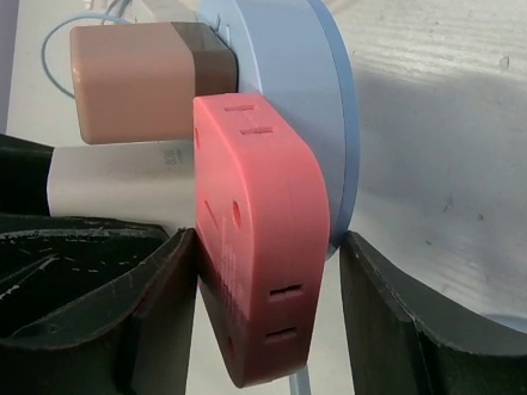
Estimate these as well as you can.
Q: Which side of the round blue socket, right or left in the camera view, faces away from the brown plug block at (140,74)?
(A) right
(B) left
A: (A) right
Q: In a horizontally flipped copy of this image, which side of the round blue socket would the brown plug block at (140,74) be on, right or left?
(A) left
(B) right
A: (B) right
